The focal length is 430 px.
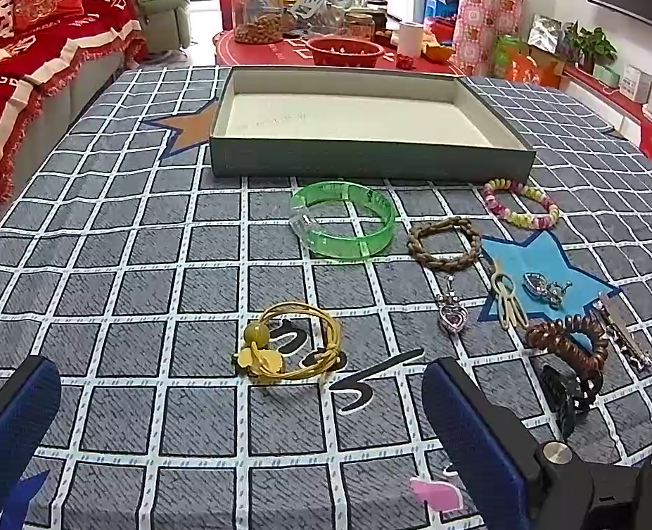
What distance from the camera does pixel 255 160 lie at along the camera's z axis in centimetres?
33.7

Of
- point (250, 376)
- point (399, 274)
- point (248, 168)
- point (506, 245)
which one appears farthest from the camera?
point (248, 168)

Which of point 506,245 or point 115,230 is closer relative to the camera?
point 115,230

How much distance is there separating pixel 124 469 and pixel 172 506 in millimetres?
28

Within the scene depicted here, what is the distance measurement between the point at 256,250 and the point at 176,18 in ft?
8.32

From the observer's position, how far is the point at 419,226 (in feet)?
1.00

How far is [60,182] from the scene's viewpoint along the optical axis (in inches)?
12.78

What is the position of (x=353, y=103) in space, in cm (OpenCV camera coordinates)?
(3.7, -18.6, 48.4)

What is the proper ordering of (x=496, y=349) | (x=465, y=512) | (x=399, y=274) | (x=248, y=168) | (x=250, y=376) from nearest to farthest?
(x=465, y=512) → (x=250, y=376) → (x=496, y=349) → (x=399, y=274) → (x=248, y=168)

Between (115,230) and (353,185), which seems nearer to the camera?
(115,230)

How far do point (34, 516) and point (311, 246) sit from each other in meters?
0.22

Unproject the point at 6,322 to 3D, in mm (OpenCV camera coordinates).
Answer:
(-190, 39, 209)

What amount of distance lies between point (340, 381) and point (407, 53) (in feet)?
3.91

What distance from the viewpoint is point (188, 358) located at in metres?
0.21

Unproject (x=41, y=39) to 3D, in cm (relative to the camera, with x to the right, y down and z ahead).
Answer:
(-104.9, -86.3, 122.5)

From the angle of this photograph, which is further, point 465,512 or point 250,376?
point 250,376

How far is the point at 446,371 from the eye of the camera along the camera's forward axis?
101 millimetres

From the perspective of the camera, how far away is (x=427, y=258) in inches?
11.08

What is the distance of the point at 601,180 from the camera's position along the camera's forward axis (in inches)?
16.27

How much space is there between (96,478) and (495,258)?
267mm

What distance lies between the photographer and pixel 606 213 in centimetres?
35.9

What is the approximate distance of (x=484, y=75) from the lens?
100.81 inches

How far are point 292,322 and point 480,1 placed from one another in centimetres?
278.6
